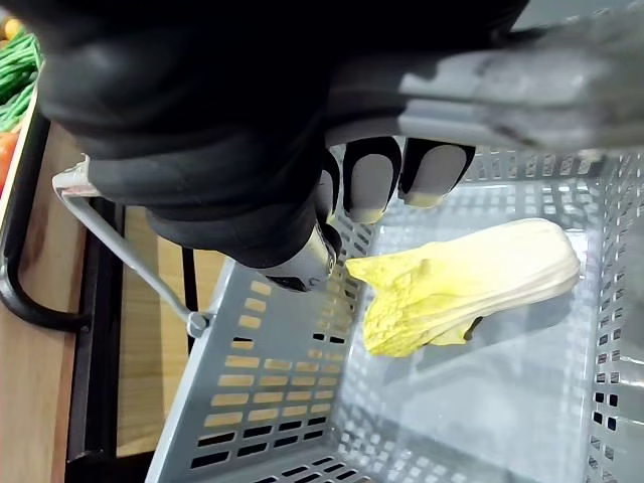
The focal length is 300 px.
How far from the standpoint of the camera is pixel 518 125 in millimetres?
57

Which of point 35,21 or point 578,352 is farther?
point 578,352

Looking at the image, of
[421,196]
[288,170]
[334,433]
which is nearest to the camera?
[288,170]

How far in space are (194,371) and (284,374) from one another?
0.083m

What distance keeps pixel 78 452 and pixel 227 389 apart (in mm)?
137

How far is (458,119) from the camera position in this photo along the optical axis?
6.2cm

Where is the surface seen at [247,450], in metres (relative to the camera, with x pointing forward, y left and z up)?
(0.229, 0.052, -0.152)

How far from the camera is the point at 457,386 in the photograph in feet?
0.886

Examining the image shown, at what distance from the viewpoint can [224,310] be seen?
21.2 centimetres

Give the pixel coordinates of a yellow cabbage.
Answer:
[463, 282]

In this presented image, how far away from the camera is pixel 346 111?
6.9 centimetres

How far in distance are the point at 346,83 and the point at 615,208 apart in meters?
0.283

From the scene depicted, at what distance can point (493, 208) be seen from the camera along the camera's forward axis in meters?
0.301

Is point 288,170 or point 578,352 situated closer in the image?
point 288,170

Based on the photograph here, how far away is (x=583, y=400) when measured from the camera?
22.4 cm

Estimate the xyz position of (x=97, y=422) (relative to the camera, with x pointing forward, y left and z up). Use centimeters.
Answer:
(25.3, 18.5, -14.6)

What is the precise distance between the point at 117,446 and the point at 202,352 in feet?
0.496

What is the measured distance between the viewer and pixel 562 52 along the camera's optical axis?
5.1cm
